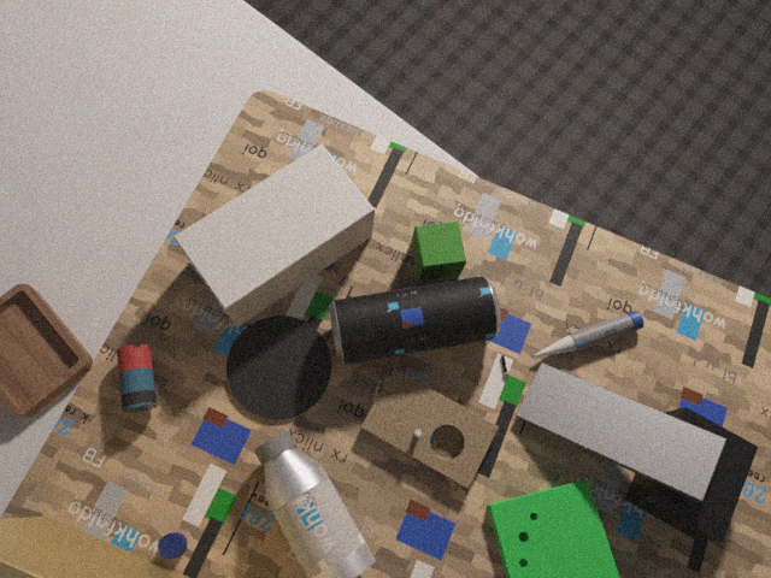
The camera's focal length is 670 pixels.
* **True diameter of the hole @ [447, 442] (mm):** 28 mm
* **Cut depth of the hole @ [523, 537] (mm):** 10 mm
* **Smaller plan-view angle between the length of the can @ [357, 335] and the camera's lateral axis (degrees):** 11°
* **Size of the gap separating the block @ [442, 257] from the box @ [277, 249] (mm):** 35 mm
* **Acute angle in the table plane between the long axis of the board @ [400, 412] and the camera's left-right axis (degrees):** 29°
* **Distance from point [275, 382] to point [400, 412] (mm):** 106 mm
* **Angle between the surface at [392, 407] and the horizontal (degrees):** 0°
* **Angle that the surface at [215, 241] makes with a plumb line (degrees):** 90°
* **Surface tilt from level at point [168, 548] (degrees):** 0°
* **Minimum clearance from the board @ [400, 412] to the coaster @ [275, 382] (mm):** 41 mm
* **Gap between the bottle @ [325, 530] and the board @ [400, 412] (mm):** 43 mm
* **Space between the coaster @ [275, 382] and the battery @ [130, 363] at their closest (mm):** 56 mm
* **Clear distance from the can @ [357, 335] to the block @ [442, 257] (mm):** 12 mm
